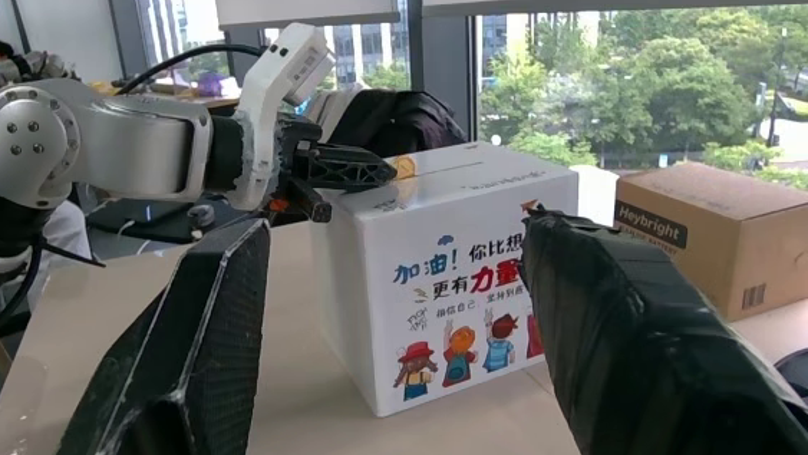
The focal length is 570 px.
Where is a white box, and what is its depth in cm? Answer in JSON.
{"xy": [416, 253], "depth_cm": 36.1}
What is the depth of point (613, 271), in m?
0.07
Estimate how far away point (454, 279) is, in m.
0.38
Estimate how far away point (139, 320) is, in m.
0.07
